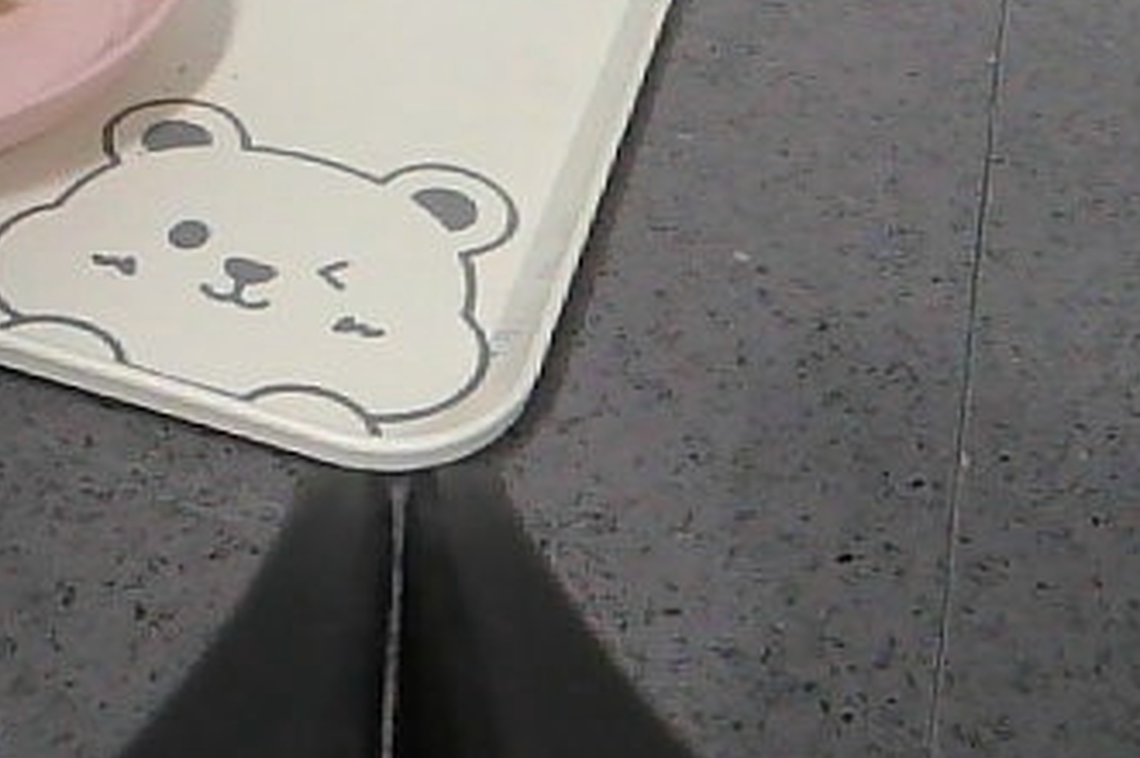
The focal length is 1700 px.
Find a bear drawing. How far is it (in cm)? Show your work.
Pixel: (222, 260)
Endpoints: (40, 203), (477, 315)
Size in pixels = sqrt((477 - 40)^2 + (315 - 203)^2) = 451 px
Physical size ≈ 10.5 cm
Distance from the camera = focal length * physical size / size in pixels = 1700 * 10.5 / 451 = 39.6 cm
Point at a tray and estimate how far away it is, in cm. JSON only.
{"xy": [308, 239], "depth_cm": 40.1}
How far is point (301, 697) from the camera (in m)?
0.085
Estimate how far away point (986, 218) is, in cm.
44.4
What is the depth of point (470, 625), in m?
0.093
